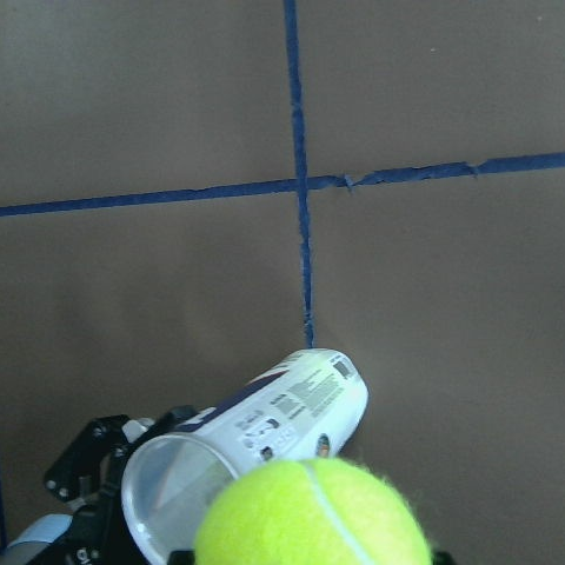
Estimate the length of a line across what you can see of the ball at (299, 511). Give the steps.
Real size ≈ 5.6 cm
Opposite edges: (208, 511), (410, 511)
Size in pixels = 410 - 208 = 202 px
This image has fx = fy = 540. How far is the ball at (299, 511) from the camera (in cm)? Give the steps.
Distance from the camera = focal length × real size / size in pixels = 540 × 5.6 / 202 = 15.0 cm
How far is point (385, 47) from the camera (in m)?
0.401
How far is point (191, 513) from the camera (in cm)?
29.1
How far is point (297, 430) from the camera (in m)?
0.305
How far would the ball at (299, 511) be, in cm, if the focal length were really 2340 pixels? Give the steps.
Distance from the camera = focal length × real size / size in pixels = 2340 × 5.6 / 202 = 64.9 cm
